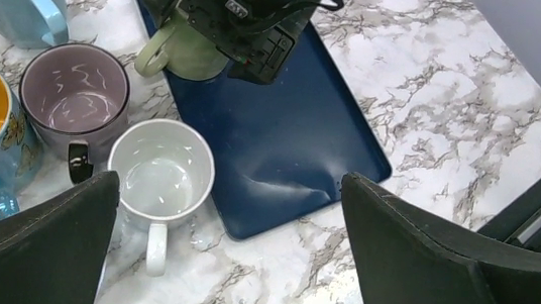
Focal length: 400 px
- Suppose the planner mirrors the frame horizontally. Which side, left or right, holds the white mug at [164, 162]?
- right
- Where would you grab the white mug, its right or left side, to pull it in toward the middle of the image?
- right
